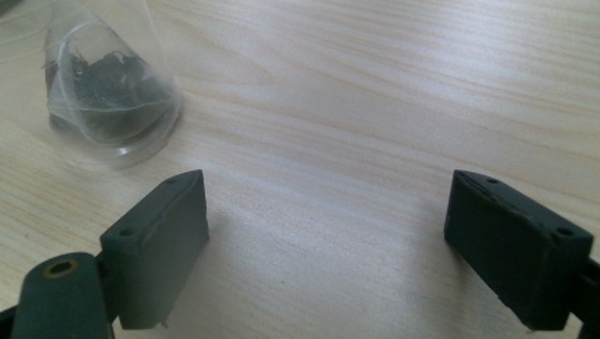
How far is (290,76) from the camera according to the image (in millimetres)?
143

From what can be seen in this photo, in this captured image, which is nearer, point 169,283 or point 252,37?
point 169,283

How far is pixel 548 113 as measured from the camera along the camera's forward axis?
5.25 inches

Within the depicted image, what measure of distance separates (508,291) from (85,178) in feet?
0.465

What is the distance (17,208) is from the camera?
0.368 ft

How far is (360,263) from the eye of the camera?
10.3 cm

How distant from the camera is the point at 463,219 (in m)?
0.084

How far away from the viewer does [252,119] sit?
0.432 feet

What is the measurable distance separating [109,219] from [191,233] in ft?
0.166

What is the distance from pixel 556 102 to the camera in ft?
0.447

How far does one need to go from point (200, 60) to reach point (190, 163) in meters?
0.057

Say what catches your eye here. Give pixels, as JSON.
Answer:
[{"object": "small clear cup", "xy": [106, 91]}]

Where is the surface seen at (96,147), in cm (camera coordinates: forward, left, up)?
(12.3, 8.1, 0.9)

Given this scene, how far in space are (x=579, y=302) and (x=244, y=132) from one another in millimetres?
112

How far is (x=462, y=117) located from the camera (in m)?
0.132

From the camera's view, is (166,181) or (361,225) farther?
(361,225)

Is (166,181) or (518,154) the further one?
(518,154)

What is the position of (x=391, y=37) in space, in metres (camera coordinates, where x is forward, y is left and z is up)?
(0.157, -0.047, 0.067)
